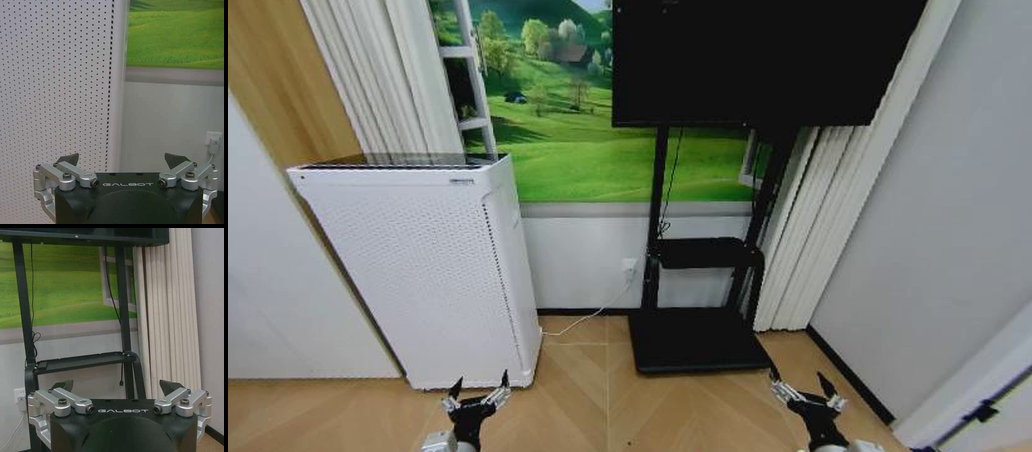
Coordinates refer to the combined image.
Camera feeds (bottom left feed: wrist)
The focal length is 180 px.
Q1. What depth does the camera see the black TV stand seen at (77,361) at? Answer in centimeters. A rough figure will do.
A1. The black TV stand seen at (77,361) sits about 91 centimeters away.

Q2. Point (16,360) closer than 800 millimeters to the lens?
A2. no

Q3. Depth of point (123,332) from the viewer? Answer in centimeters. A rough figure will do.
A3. 105 centimeters or so.

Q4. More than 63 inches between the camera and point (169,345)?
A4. no

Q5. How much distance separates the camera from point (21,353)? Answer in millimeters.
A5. It's about 1008 millimeters away.

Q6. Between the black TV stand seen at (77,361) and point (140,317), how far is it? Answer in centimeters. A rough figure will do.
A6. That's roughly 44 centimeters.

